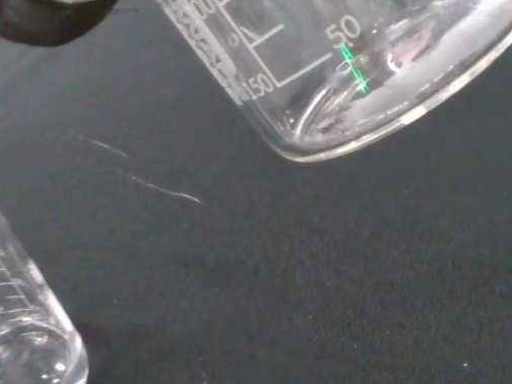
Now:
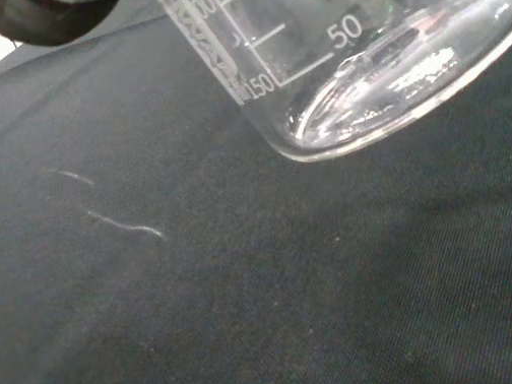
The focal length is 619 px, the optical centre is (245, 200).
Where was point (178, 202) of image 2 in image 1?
[206, 179]
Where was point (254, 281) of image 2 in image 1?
[275, 235]
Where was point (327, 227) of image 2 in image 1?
[314, 208]
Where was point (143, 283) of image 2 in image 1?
[199, 230]
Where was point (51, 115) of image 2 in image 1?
[51, 82]
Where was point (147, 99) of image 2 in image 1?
[149, 88]
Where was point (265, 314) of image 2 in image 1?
[286, 253]
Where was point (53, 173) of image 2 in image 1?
[82, 139]
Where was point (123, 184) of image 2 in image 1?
[155, 159]
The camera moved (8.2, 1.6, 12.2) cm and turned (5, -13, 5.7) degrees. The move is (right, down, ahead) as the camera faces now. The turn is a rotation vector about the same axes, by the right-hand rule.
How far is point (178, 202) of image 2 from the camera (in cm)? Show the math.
Same point in image 1: (206, 179)
Lens distortion: small
Without the rotation = (206, 179) rotated by (-5, 13, -5.7) degrees = (348, 230)
Shift in x = 348 − 178 = 170 px
Pixels from centre = 348 − 245 = 103 px
Depth = (focal length × move right − pixels from centre × move ahead) / shift = (619 × 8.2 − 103 × 12.2) / 170 = (5075.8 − 1256.6) / 170 = 3819.2 / 170 = 22.5 cm
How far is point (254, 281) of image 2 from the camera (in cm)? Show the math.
Same point in image 1: (275, 235)
Lens distortion: small
Without the rotation = (275, 235) rotated by (-5, 13, -5.7) degrees = (427, 282)
Shift in x = 427 − 254 = 173 px
Pixels from centre = 427 − 245 = 182 px
Depth = (focal length × move right − pixels from centre × move ahead) / shift = (619 × 8.2 − 182 × 12.2) / 173 = (5075.8 − 2220.4) / 173 = 2855.4 / 173 = 16.5 cm
